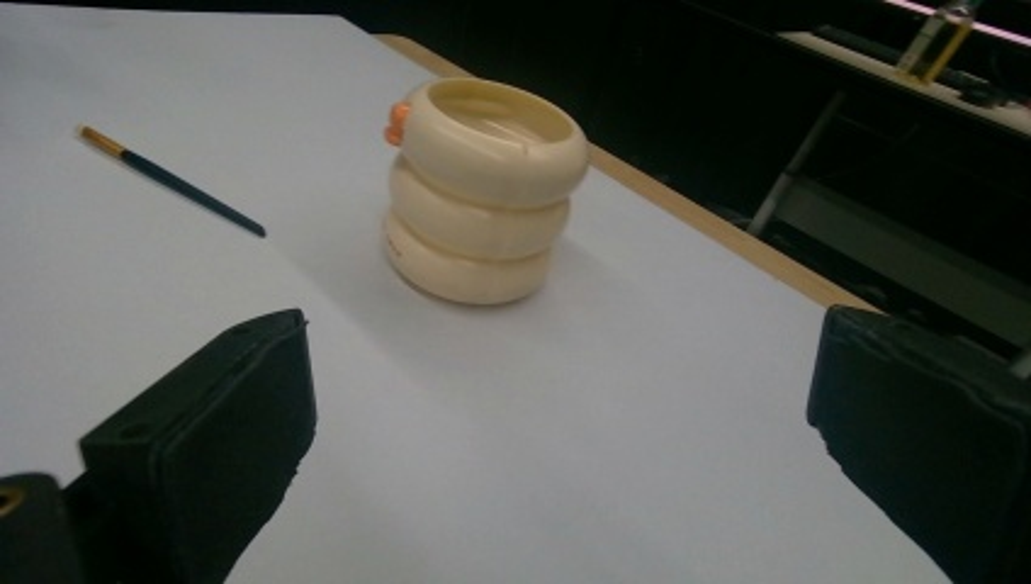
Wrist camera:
gripper opening for the pot = 3.8 inches
the brush seen at (x=171, y=181)–the pot seen at (x=485, y=191) distance = 7.8 inches
the pot camera distance = 9.9 inches
